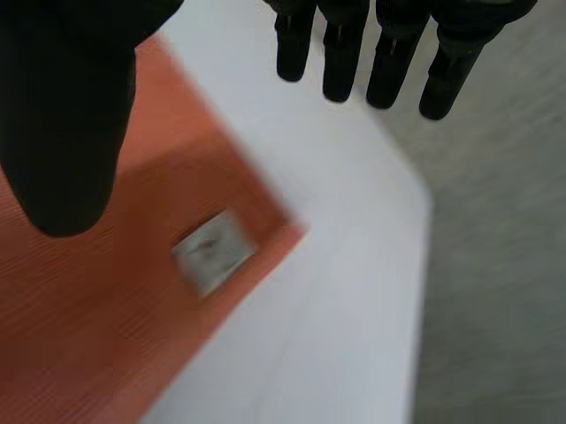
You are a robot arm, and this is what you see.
hey which is further back, point x=334, y=141 or point x=201, y=185 point x=334, y=141
Estimate depth: point x=369, y=286. (in centimeters) A rough figure will do. 33 cm
Point x=43, y=251 — depth? (in centimeters) A rough figure will do. 16 cm
Which of the two, point x=542, y=364 or point x=35, y=94, is further from the camera? point x=542, y=364
Depth estimate for point x=351, y=110, please. (in centimeters) A rough figure will do. 55 cm
